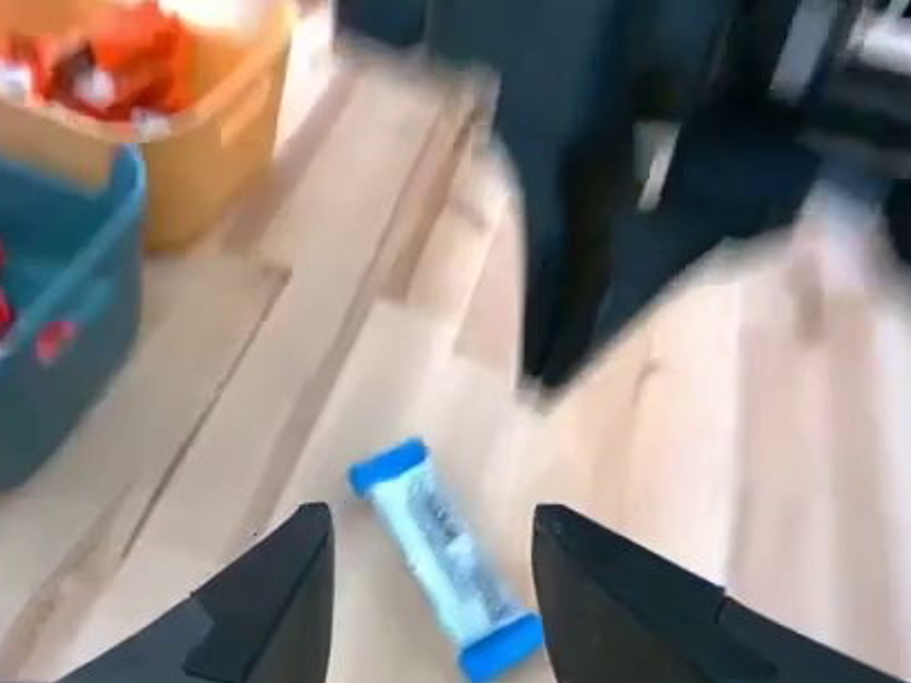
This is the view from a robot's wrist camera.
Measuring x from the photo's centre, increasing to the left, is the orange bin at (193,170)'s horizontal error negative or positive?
positive
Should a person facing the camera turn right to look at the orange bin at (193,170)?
yes
